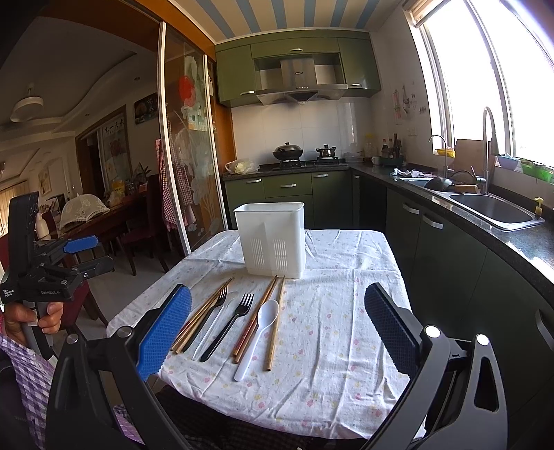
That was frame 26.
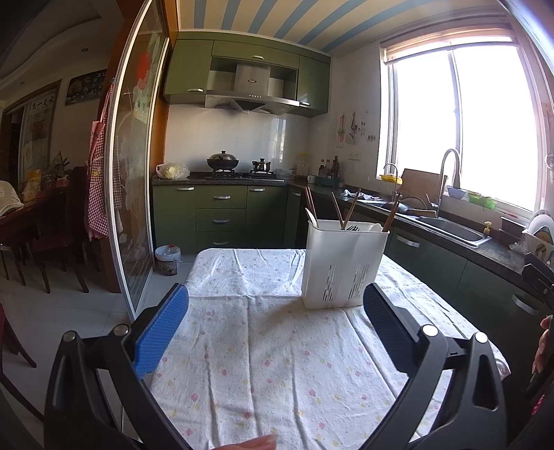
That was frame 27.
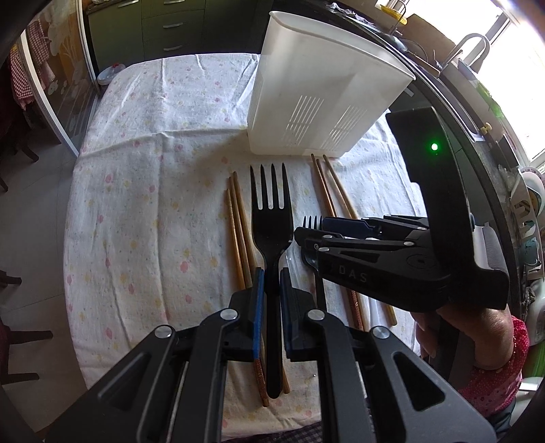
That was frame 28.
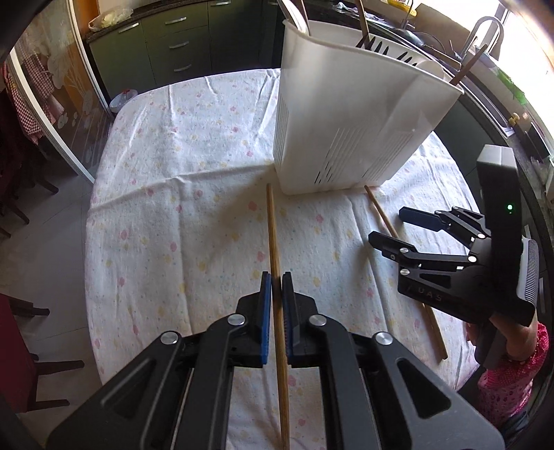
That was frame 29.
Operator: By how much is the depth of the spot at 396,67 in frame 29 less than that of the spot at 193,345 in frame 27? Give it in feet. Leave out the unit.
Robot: 0.6
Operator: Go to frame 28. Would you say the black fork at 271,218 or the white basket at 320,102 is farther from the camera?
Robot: white basket
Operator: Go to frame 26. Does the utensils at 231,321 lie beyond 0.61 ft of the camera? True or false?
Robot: true
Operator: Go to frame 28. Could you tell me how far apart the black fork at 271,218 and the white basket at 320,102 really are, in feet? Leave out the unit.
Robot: 0.4
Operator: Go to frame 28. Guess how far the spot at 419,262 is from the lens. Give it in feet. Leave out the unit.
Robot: 0.3
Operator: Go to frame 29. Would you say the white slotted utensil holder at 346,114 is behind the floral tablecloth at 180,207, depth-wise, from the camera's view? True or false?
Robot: false
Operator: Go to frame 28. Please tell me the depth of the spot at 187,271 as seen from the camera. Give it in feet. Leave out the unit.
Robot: 0.6
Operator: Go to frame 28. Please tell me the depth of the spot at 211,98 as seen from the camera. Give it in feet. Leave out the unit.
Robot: 0.9
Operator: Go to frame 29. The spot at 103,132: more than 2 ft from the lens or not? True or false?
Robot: true
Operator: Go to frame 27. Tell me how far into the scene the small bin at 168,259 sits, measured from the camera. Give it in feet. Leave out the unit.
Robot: 5.4
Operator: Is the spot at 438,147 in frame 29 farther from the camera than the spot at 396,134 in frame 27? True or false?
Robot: false
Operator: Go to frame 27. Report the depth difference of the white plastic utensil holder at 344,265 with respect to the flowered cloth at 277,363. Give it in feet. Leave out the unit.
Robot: 0.3
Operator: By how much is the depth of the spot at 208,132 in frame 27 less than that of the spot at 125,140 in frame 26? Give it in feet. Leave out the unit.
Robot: 1.6
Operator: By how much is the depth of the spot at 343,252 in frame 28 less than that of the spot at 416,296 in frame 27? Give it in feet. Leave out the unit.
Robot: 0.9
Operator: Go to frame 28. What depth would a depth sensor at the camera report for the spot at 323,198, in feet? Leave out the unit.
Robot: 0.8
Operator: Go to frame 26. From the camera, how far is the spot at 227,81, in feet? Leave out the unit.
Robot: 6.1
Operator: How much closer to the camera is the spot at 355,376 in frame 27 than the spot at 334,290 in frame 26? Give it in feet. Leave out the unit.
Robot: 0.6
